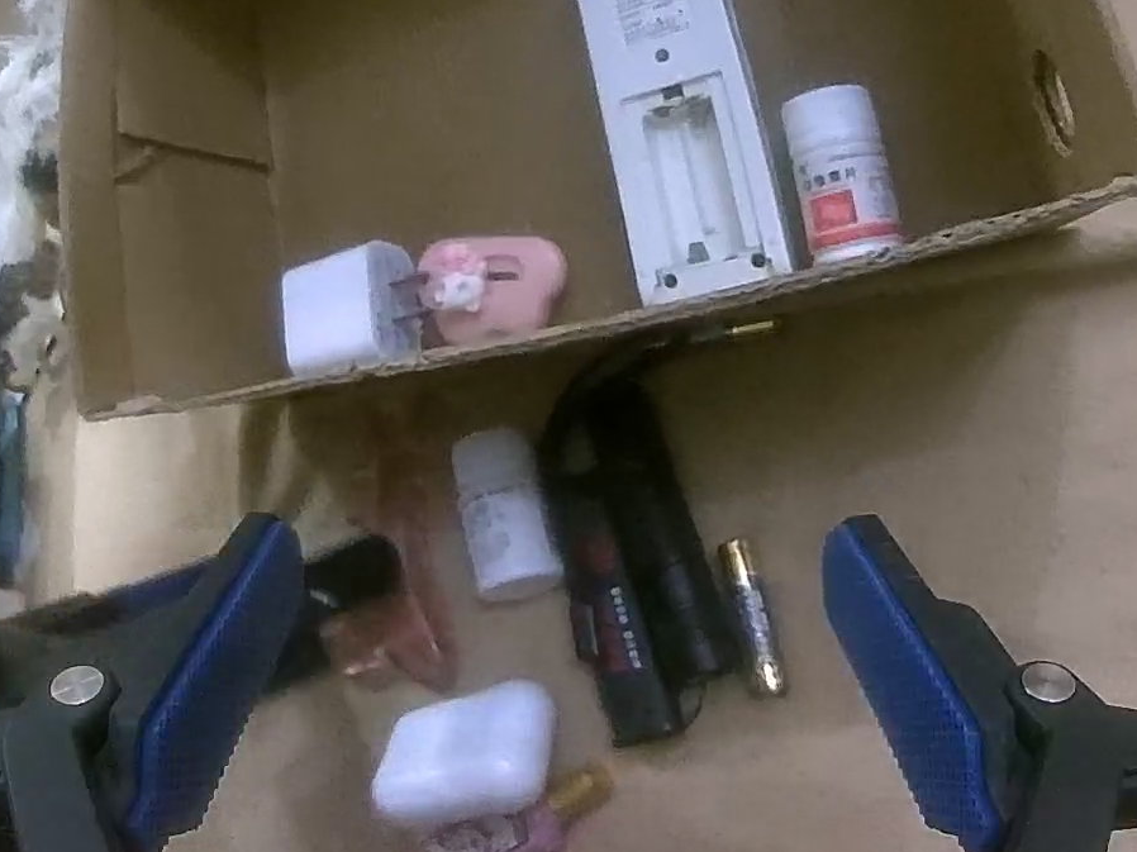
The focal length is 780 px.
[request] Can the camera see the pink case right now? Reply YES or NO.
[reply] YES
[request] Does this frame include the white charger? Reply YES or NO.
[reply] YES
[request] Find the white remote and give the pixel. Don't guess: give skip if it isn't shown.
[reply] (676, 101)
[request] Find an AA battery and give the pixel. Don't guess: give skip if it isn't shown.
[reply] (755, 614)
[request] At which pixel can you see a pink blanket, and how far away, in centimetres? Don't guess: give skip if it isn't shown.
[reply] skip
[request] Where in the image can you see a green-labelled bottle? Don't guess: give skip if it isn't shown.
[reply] skip
